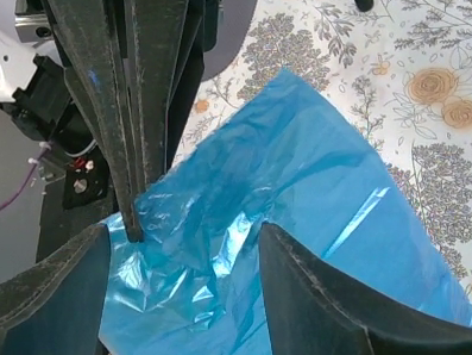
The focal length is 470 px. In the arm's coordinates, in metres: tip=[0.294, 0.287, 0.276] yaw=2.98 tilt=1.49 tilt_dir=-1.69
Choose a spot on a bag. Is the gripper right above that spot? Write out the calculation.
Bag: pixel (183, 323)
Where the gripper would land: (183, 233)
Error right in the image ≈ -0.013 m
Error up in the image ≈ -0.021 m
Image right, in the arm's axes = (cos(yaw), sin(yaw)) = (cos(2.98), sin(2.98)) = (-0.987, 0.161)
Image up, in the arm's axes = (-sin(yaw), cos(yaw)) = (-0.161, -0.987)
Move = error right * image right + error up * image up = -0.013 * (-0.987, 0.161) + (-0.021) * (-0.161, -0.987) = (0.016, 0.019) m
Goal = tip + move = (0.294, 0.287) + (0.016, 0.019) = (0.310, 0.306) m
Length of the move = sqrt(0.016^2 + 0.019^2) = 0.025 m
Lined up (within 0.02 m)? 0.025 >= 0.02, so no
